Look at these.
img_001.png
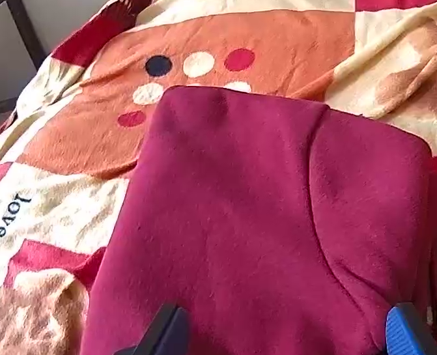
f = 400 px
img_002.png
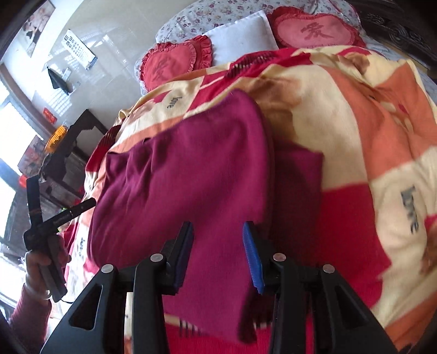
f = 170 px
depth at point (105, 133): 1512 mm
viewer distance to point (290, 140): 164 mm
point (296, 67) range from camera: 222 mm
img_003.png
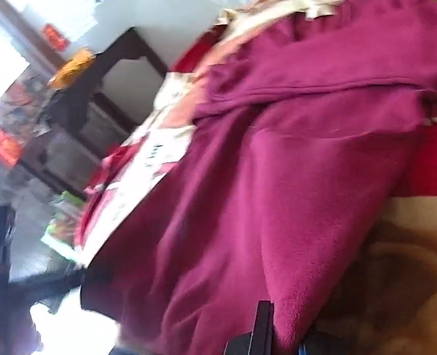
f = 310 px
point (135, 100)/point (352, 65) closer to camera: point (352, 65)
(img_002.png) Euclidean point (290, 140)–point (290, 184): 54 mm
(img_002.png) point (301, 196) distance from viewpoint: 135 mm
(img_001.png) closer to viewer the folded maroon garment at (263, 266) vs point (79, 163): the folded maroon garment at (263, 266)
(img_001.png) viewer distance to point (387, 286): 168 mm
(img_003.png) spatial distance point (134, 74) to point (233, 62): 1881 mm
